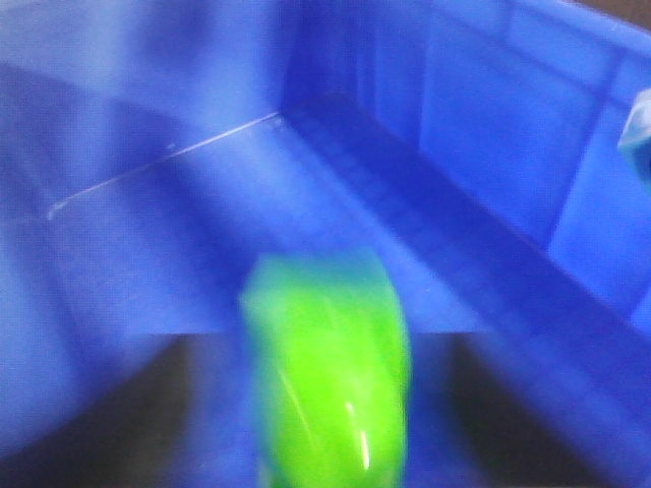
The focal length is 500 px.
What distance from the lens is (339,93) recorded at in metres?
0.480

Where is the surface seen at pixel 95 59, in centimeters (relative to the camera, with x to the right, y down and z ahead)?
(-15.5, -11.5, 35.9)

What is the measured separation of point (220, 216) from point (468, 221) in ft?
0.615

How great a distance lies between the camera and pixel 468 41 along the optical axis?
31.0cm

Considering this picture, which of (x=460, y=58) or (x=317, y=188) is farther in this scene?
(x=317, y=188)

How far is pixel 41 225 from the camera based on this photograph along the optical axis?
15.78 inches

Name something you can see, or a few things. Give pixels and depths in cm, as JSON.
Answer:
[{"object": "glossy rounded green block", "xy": [331, 376], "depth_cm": 14.7}]

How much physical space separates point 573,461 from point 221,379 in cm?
25.3

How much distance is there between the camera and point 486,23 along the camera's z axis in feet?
0.958

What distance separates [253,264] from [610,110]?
9.24 inches

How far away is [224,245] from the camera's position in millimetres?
374

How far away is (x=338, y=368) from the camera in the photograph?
0.151 meters

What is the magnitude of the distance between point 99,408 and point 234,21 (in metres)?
0.361

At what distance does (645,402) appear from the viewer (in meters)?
0.268

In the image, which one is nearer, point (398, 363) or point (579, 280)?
point (398, 363)

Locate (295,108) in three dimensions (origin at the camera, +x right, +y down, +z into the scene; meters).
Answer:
(-0.017, -0.108, 0.477)

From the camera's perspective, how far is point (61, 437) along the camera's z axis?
3.08 inches

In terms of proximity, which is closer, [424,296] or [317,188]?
[424,296]
